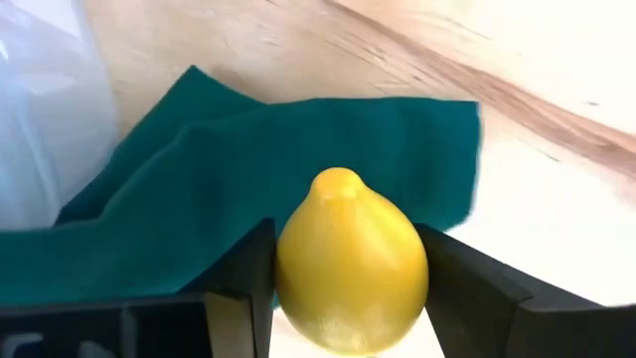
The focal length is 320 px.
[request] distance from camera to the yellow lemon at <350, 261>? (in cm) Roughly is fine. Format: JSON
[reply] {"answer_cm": 8}
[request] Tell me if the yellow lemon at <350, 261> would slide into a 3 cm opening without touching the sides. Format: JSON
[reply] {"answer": false}
